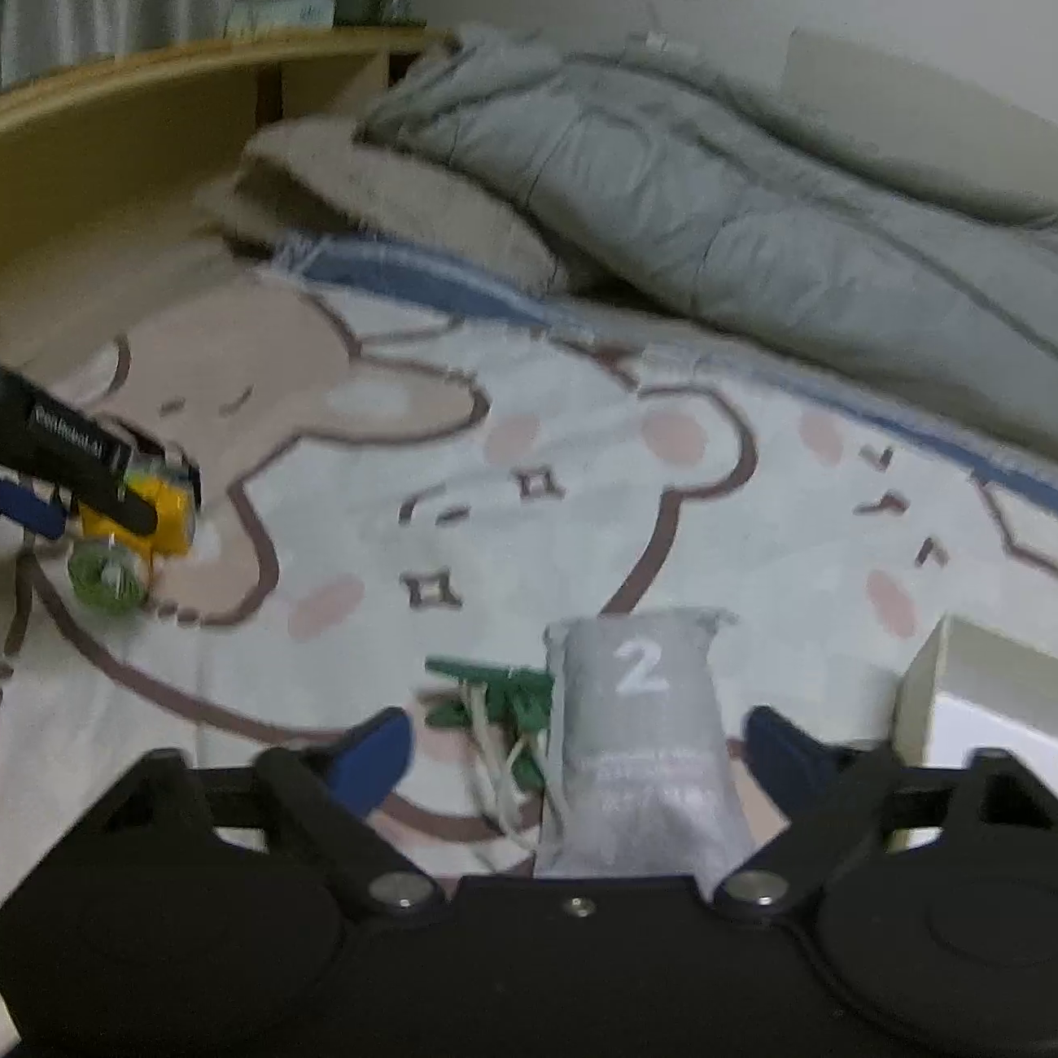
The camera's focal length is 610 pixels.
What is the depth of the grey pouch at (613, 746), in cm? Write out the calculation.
Physical size ≈ 7.1 cm
Opposite edges: (548, 743), (729, 752)
Size in the image = √((729 − 548)² + (752 − 743)²) = 181 px
Distance from the camera = focal length × physical size ÷ size in the image = 610 × 7.1 ÷ 181 = 23.9 cm
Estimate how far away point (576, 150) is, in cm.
50.6
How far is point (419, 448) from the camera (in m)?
0.378
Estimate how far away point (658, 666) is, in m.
0.246
